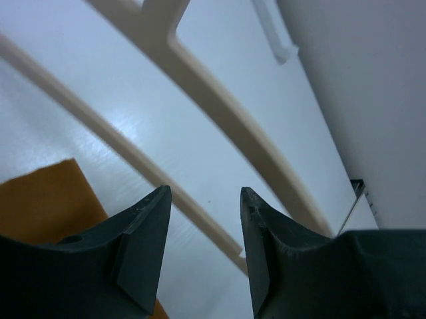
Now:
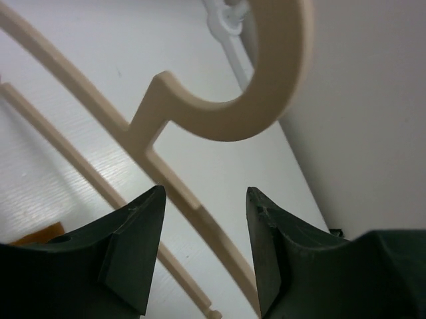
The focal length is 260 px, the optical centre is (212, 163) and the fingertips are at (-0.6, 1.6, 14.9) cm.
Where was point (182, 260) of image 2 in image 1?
[204, 204]
